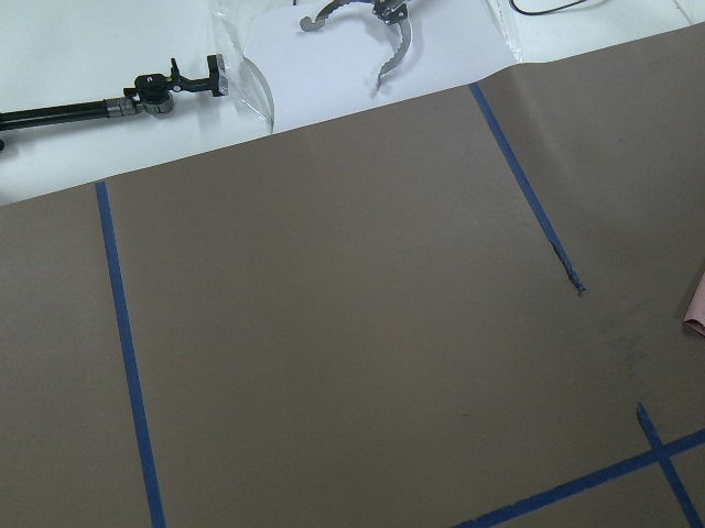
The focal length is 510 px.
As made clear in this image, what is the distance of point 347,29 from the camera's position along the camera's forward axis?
2.324 feet

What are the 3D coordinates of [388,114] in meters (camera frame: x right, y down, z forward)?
(0.037, -0.162, 0.544)

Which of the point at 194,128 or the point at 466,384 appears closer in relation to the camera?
the point at 466,384

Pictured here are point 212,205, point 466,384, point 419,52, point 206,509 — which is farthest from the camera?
point 419,52

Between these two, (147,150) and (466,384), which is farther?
(147,150)

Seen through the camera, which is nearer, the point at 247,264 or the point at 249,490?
the point at 249,490

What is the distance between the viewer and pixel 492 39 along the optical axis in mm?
708

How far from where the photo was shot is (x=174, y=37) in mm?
698

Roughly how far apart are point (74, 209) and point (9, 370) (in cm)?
15.8

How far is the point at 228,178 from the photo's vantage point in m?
0.513

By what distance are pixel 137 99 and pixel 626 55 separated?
0.580 meters

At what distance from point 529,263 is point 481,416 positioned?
0.151 meters

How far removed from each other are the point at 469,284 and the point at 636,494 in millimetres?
217

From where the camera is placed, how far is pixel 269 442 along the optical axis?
42.3cm

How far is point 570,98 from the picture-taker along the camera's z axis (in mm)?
556

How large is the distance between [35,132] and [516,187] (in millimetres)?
581

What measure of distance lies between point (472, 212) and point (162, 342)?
0.313 m

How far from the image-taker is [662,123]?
54.7 centimetres

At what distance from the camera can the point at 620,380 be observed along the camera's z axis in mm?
446

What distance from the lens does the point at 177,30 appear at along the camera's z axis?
704 millimetres

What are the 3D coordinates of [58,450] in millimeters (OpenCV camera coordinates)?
(-241, 150, 418)

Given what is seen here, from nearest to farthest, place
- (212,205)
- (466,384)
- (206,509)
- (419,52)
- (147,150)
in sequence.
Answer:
(206,509)
(466,384)
(212,205)
(147,150)
(419,52)

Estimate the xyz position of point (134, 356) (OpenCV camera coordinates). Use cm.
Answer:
(-19.0, 7.9, 44.7)
